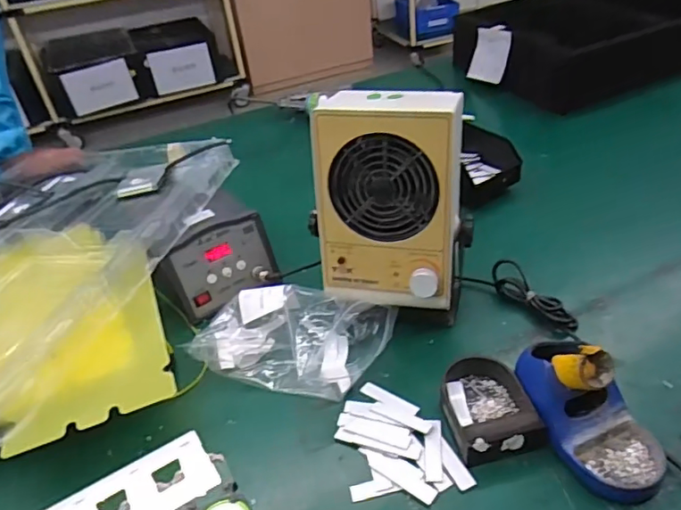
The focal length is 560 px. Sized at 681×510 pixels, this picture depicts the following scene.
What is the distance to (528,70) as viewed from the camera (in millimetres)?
1034

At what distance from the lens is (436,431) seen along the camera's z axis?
0.515 meters

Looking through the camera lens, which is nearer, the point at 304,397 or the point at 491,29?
the point at 304,397

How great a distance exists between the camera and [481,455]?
0.473 meters

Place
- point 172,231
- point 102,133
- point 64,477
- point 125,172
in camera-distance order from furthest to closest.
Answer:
point 102,133 → point 125,172 → point 172,231 → point 64,477

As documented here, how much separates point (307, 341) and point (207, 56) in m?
2.288

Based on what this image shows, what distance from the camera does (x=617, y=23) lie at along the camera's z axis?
1009mm

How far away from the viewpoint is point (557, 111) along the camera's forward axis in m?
1.038

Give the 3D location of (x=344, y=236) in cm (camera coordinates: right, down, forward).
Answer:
(0.4, -1.9, 58.2)

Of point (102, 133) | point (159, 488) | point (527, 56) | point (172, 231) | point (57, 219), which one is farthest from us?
point (102, 133)

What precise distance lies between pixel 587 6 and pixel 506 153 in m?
0.464

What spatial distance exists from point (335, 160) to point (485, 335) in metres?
0.254

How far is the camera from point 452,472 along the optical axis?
482mm

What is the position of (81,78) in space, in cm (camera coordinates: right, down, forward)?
(-112.2, -76.6, 248.0)

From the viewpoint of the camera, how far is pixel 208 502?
34.4cm

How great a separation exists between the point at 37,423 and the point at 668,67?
1135 mm

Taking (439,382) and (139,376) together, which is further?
(439,382)

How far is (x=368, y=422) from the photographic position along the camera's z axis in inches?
20.93

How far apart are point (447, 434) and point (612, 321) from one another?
0.776 feet

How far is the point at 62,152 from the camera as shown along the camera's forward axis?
1000 millimetres

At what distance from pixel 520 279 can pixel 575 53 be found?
586mm

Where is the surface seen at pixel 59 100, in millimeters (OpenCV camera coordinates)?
(-1241, -685, 2529)

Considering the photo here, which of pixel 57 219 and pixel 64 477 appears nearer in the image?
pixel 64 477
